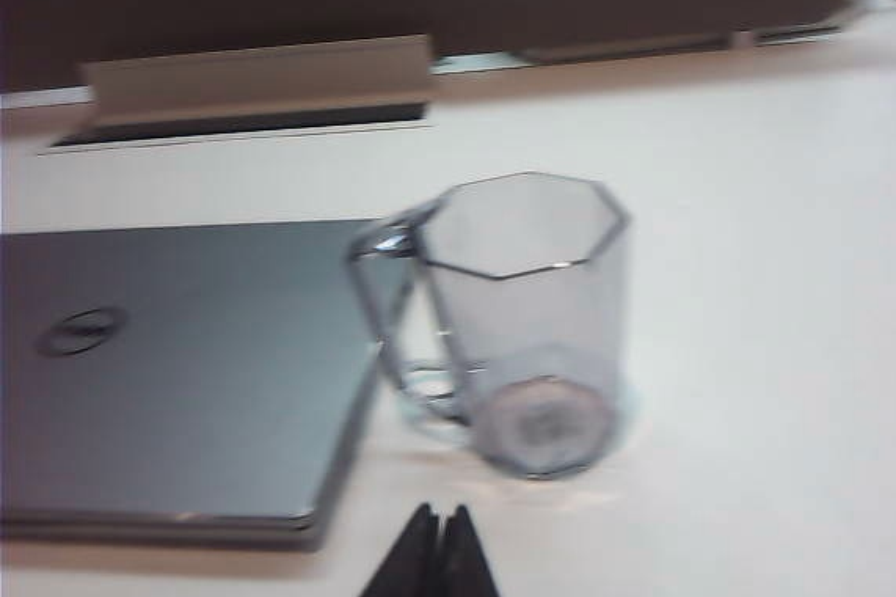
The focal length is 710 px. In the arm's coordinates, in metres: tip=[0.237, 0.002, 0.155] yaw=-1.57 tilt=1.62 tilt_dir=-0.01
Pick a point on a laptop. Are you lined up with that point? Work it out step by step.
Laptop: at (190, 368)
Spot straight below the gripper: below the picture
Offset right in the picture ≈ -0.158 m
Offset up in the picture ≈ 0.205 m
Picture right, in the arm's axes = (cos(yaw), sin(yaw)) = (cos(-1.57), sin(-1.57)) = (0.001, -1.000)
Picture up, in the arm's axes = (-sin(yaw), cos(yaw)) = (1.000, 0.001)
Move = offset right × picture right + offset up × picture up = -0.158 × (0.001, -1.000) + 0.205 × (1.000, 0.001) = (0.205, 0.158) m
Target = tip + move = (0.237, 0.002) + (0.205, 0.158) = (0.442, 0.160) m
Distance to move = √(0.205² + 0.158²) = 0.259 m
Lined up (within 0.02 m)? 0.259 ≥ 0.02, so no
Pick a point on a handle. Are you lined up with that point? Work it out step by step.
Handle: at (385, 239)
Spot straight below the gripper: below the picture
Offset right in the picture ≈ -0.046 m
Offset up in the picture ≈ 0.174 m
Picture right, in the arm's axes = (cos(yaw), sin(yaw)) = (cos(-1.57), sin(-1.57)) = (0.001, -1.000)
Picture up, in the arm's axes = (-sin(yaw), cos(yaw)) = (1.000, 0.001)
Move = offset right × picture right + offset up × picture up = -0.046 × (0.001, -1.000) + 0.174 × (1.000, 0.001) = (0.174, 0.046) m
Target = tip + move = (0.237, 0.002) + (0.174, 0.046) = (0.411, 0.048) m
Distance to move = √(0.174² + 0.046²) = 0.180 m
Lined up (within 0.02 m)? 0.180 ≥ 0.02, so no
